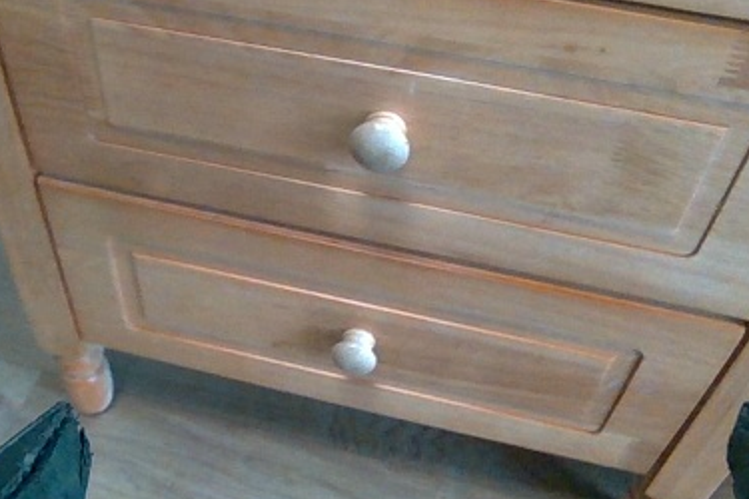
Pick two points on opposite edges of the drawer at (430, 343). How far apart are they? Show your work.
Real size ≈ 36.8 cm
Opposite edges: (62, 265), (695, 399)
Size in pixels = sqrt((695 - 62)^2 + (399 - 265)^2) = 647 px
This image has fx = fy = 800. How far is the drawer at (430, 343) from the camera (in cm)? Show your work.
Distance from the camera = focal length * real size / size in pixels = 800 * 36.8 / 647 = 45.5 cm
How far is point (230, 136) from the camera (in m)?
0.374
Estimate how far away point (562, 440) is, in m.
0.478
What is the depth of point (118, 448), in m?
0.603
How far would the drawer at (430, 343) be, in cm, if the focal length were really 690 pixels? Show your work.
Distance from the camera = focal length * real size / size in pixels = 690 * 36.8 / 647 = 39.2 cm
